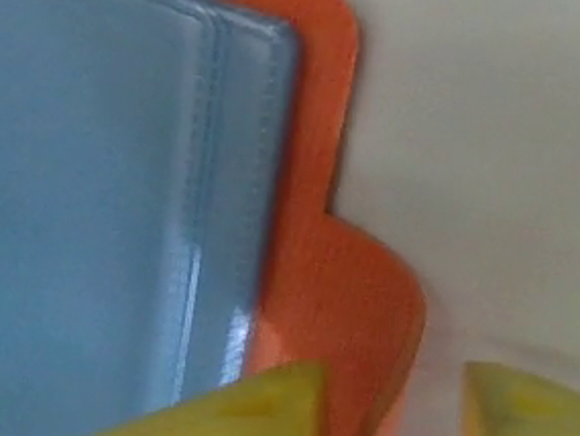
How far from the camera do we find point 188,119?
0.097m

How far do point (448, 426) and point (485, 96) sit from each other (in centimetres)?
4.9

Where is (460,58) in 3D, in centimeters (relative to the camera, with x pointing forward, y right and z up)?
(8.9, 1.9, 1.8)

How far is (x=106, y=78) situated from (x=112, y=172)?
12 millimetres

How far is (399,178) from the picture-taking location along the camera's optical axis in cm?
9.9

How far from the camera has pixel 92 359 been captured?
119mm

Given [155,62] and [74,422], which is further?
[74,422]

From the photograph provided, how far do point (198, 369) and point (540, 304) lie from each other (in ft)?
0.151

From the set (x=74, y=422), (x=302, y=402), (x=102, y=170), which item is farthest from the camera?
(x=74, y=422)

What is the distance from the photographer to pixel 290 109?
0.094 meters

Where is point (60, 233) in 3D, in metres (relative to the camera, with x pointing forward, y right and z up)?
(0.112, -0.030, -0.002)

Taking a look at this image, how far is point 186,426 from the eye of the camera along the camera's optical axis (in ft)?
0.261

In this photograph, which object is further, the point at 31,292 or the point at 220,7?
the point at 31,292

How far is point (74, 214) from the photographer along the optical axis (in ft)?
0.358

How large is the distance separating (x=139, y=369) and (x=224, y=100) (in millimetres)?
43

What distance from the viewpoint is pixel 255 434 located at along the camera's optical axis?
7.7 cm

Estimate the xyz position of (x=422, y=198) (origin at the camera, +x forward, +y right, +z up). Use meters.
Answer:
(0.099, 0.016, 0.002)

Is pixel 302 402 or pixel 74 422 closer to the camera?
pixel 302 402

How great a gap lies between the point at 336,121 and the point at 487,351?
0.037 meters

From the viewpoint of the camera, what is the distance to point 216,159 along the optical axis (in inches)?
3.86

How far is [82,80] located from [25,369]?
0.048 metres

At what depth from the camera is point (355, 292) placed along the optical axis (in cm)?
10.3

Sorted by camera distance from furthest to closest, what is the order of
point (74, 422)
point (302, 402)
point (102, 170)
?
point (74, 422) > point (102, 170) > point (302, 402)
